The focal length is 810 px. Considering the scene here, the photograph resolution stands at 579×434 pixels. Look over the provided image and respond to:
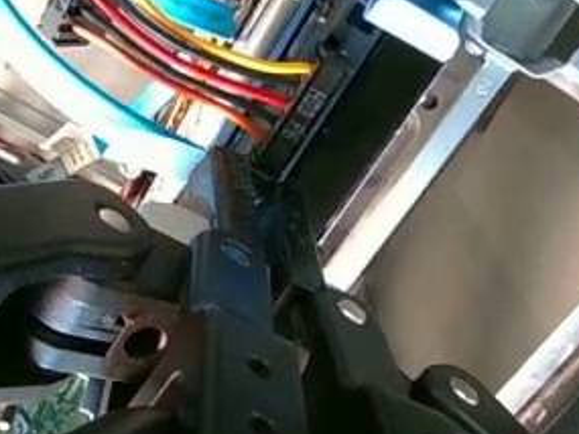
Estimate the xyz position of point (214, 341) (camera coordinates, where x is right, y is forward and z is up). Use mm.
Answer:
(-9, 94, -15)

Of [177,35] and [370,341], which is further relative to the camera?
[177,35]

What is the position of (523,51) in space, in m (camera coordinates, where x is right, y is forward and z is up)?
(0.041, 0.151, 0.029)

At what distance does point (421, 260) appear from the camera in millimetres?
292

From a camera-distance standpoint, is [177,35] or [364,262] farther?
[364,262]

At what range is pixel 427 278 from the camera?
0.28m

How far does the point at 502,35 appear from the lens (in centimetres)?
15.0

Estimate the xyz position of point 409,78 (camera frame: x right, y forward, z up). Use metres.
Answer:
(0.022, 0.157, 0.026)

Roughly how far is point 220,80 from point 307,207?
33mm

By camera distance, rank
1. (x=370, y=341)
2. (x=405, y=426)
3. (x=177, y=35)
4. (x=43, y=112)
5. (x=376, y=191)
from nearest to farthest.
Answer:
(x=405, y=426) < (x=370, y=341) < (x=177, y=35) < (x=376, y=191) < (x=43, y=112)

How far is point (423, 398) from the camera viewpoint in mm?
117

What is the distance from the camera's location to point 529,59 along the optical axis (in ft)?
0.50

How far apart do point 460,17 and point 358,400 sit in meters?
0.07

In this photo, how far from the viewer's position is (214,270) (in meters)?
0.12

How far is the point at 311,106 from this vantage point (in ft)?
0.50

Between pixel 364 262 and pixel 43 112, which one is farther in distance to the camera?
pixel 43 112

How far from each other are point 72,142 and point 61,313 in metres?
0.16

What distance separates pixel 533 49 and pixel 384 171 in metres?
0.03

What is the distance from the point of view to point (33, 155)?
274mm

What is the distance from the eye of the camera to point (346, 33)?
0.15m

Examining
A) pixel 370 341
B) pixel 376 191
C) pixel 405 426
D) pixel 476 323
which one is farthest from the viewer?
pixel 476 323

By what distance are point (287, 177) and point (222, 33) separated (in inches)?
1.97

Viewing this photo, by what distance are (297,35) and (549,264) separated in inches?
3.86
